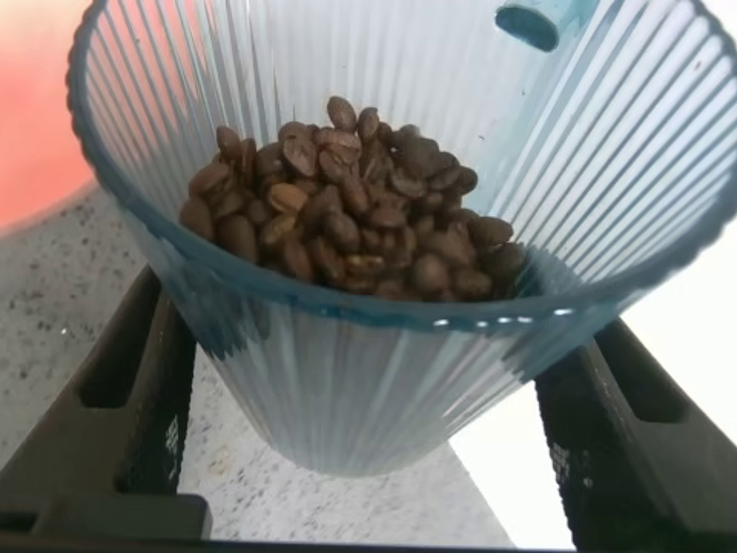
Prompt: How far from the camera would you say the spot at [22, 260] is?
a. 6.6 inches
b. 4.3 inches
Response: a. 6.6 inches

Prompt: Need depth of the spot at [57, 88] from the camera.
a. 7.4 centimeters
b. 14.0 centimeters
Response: b. 14.0 centimeters

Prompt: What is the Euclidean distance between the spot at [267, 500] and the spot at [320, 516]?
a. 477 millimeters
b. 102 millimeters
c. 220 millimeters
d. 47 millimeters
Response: d. 47 millimeters

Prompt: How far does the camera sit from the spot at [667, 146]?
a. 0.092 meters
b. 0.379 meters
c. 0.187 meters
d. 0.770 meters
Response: a. 0.092 meters

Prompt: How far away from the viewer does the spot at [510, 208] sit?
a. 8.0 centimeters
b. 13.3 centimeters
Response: b. 13.3 centimeters

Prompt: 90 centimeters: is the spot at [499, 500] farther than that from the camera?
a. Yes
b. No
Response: b. No

